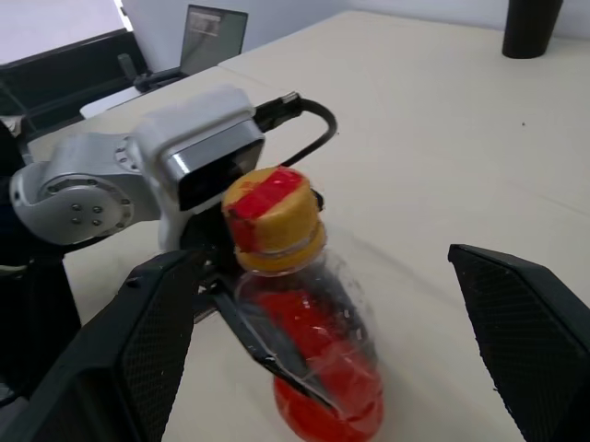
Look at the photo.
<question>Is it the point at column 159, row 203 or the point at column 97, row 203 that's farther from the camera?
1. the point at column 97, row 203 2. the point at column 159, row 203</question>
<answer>1</answer>
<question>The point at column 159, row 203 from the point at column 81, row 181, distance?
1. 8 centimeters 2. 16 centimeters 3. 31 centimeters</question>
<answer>1</answer>
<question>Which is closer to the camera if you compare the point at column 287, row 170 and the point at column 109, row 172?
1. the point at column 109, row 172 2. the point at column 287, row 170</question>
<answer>2</answer>
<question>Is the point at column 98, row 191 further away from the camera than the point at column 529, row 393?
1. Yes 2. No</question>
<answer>1</answer>
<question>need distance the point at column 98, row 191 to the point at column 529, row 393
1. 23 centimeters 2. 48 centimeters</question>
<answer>1</answer>
